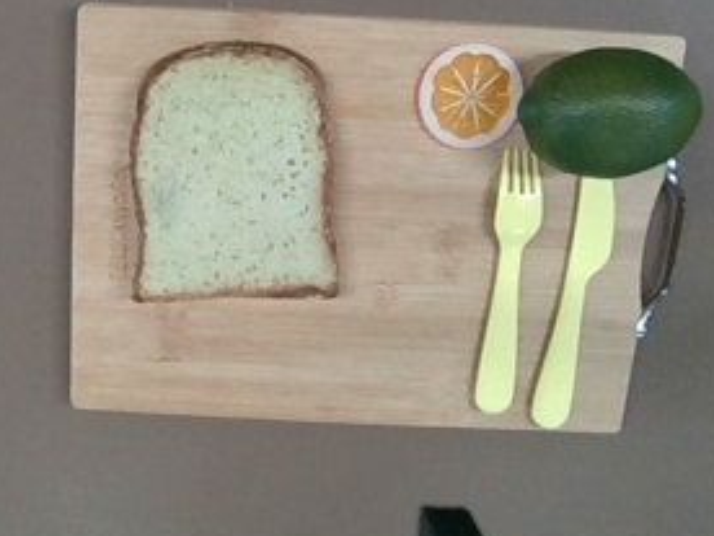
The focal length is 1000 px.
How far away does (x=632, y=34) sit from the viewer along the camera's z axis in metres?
0.561

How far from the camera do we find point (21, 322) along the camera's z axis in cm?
57.9

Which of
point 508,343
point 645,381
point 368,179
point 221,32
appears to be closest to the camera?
point 221,32

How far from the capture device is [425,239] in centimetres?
58.1

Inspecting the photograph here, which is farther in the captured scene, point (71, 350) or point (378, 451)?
point (378, 451)

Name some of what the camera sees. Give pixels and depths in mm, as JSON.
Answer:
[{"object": "pale speckled bread slice", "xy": [234, 174], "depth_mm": 552}]

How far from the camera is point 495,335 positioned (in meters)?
0.603

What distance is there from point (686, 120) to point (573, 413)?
0.197m

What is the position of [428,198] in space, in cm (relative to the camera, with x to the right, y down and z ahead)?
(3.8, -4.0, 57.3)

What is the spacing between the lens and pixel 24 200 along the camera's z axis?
1.819 ft

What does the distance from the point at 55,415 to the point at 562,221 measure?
320mm

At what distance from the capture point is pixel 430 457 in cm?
64.4

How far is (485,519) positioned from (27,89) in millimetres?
387

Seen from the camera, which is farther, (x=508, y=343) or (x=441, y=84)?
(x=508, y=343)

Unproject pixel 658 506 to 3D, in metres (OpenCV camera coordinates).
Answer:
(0.184, 0.146, 0.677)

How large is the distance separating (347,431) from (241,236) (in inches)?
5.72

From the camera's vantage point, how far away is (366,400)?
0.612m

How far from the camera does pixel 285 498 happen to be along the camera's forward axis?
64.2 centimetres
